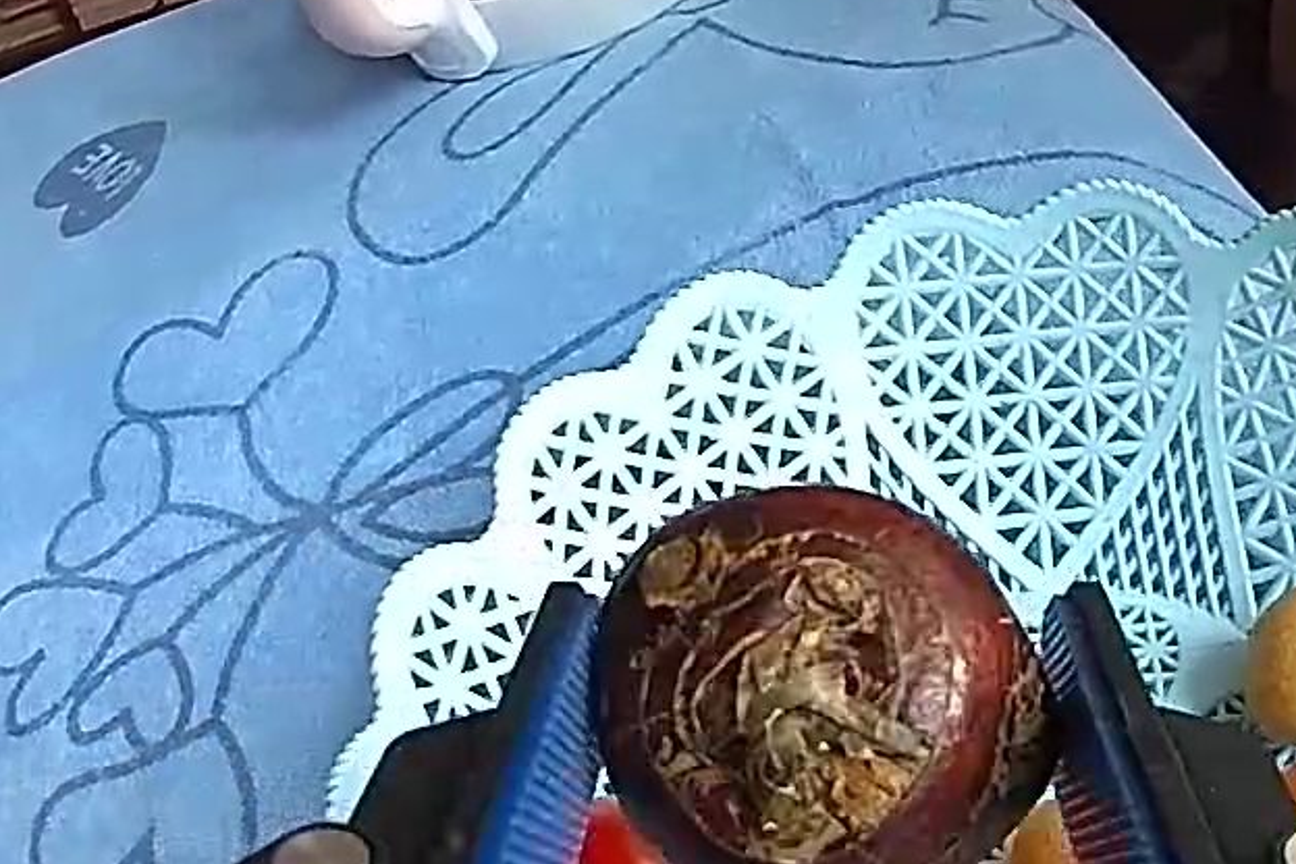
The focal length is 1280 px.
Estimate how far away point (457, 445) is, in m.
0.297
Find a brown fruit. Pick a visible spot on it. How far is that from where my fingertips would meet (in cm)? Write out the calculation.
Where the fingertips would meet: pixel (827, 650), depth ≈ 12.9 cm
Brown fruit: pixel (823, 705), depth ≈ 9.7 cm
Forward = object depth - fingertip depth = 9.7 - 12.9 = -3.2 cm
Right of the fingertips ≈ -0.1 cm
Down from the fingertips ≈ -0.5 cm
Straight-line distance = √(forward² + right² + down²) = √((-3.2)² + (-0.1)² + (-0.5)²) = 3.2 cm
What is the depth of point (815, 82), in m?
0.390
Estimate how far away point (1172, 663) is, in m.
0.219
